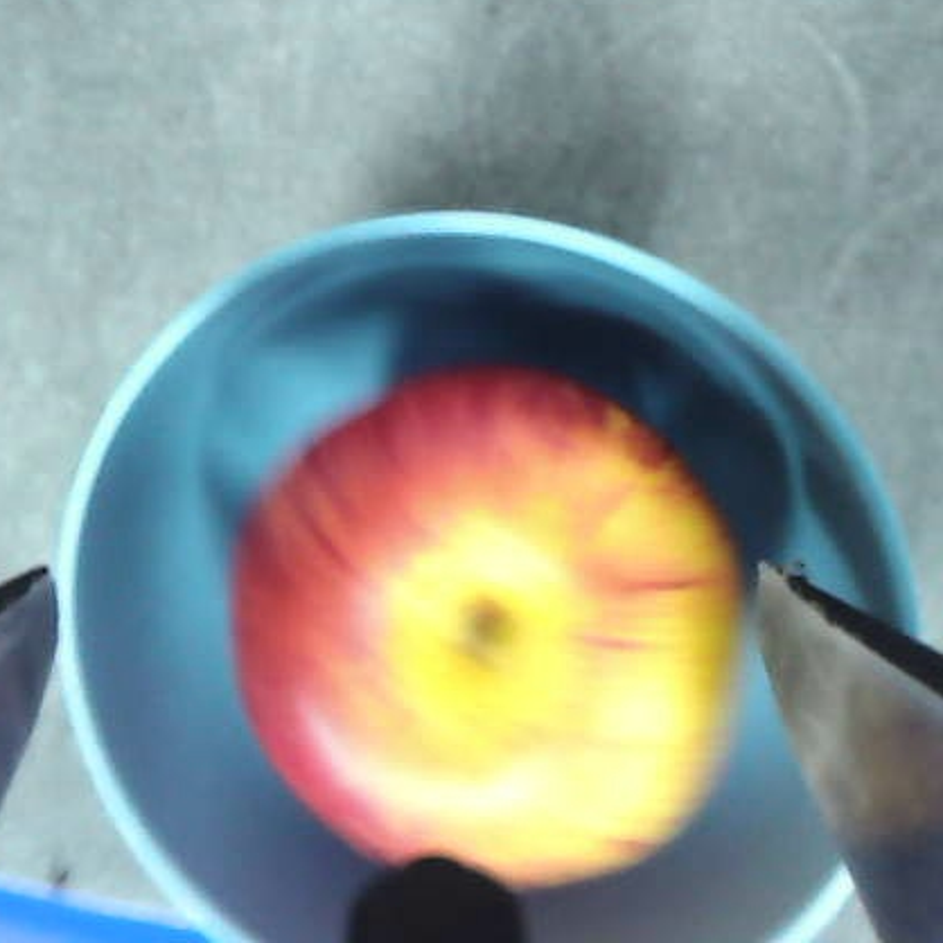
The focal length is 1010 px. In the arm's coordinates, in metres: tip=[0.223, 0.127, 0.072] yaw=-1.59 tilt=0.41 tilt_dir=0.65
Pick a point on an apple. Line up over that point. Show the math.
Apple: at (490, 626)
Going straight down, the gripper lands at: (420, 594)
Error right in the image ≈ 0.009 m
Error up in the image ≈ -0.003 m
Image right, in the arm's axes = (cos(yaw), sin(yaw)) = (cos(-1.59), sin(-1.59)) = (-0.019, -1.000)
Image up, in the arm's axes = (-sin(yaw), cos(yaw)) = (1.000, -0.019)
Move = error right * image right + error up * image up = 0.009 * (-0.019, -1.000) + (-0.003) * (1.000, -0.019) = (-0.003, -0.009) m
Target = tip + move = (0.223, 0.127) + (-0.003, -0.009) = (0.220, 0.118) m
Length of the move = sqrt((-0.003)^2 + (-0.009)^2) = 0.009 m
Lined up before moving (within 0.02 m)? 0.009 < 0.02, so yes
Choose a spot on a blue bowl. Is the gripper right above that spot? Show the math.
Blue bowl: at (147, 538)
Going straight down, the gripper lands at: (420, 594)
Error right in the image ≈ -0.052 m
Error up in the image ≈ 0.001 m
Image right, in the arm's axes = (cos(yaw), sin(yaw)) = (cos(-1.59), sin(-1.59)) = (-0.019, -1.000)
Image up, in the arm's axes = (-sin(yaw), cos(yaw)) = (1.000, -0.019)
Move = error right * image right + error up * image up = -0.052 * (-0.019, -1.000) + 0.001 * (1.000, -0.019) = (0.002, 0.052) m
Target = tip + move = (0.223, 0.127) + (0.002, 0.052) = (0.225, 0.179) m
Length of the move = sqrt(0.002^2 + 0.052^2) = 0.052 m
Lined up (within 0.02 m)? 0.052 >= 0.02, so no
